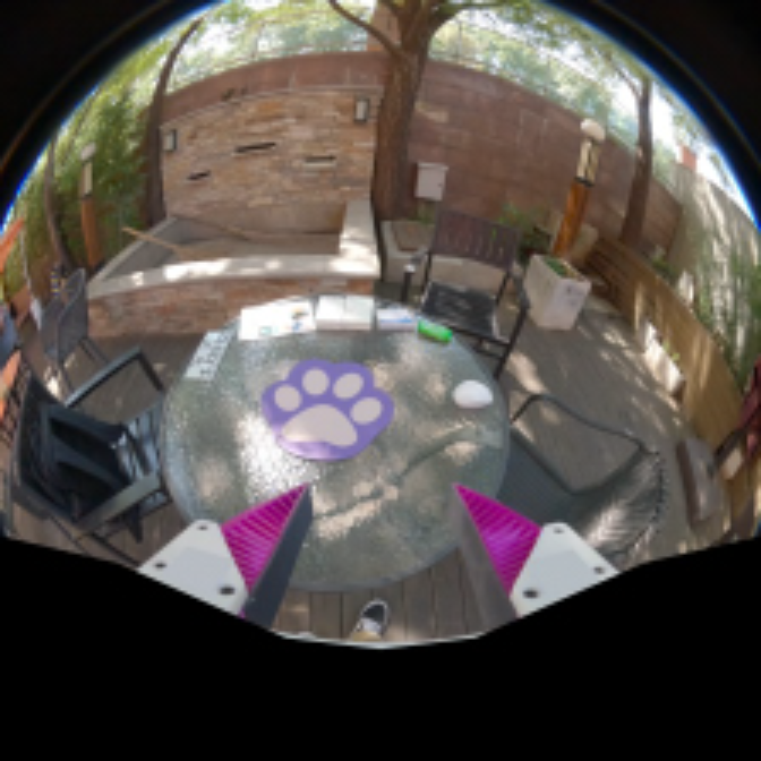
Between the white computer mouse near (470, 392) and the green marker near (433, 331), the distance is 0.230 m.
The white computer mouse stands 0.033 m high.
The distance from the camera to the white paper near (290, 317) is 0.796 m.
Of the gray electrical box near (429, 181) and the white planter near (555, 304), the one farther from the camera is the gray electrical box.
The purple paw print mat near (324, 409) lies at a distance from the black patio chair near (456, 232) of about 1.330 m.
